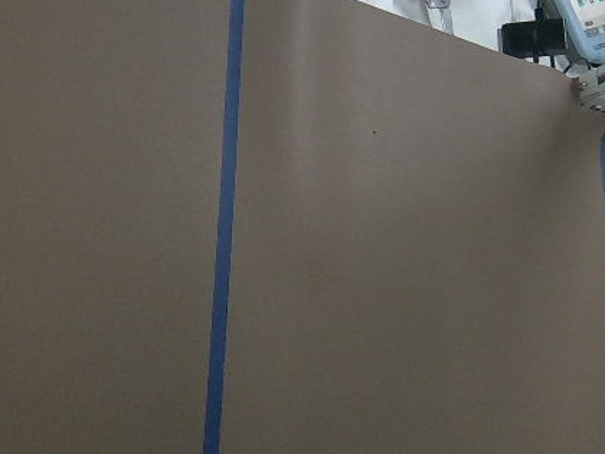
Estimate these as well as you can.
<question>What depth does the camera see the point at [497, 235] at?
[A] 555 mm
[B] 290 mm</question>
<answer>A</answer>
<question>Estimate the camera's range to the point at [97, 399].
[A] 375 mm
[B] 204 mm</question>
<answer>A</answer>
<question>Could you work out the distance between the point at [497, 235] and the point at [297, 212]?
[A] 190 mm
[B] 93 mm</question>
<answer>A</answer>
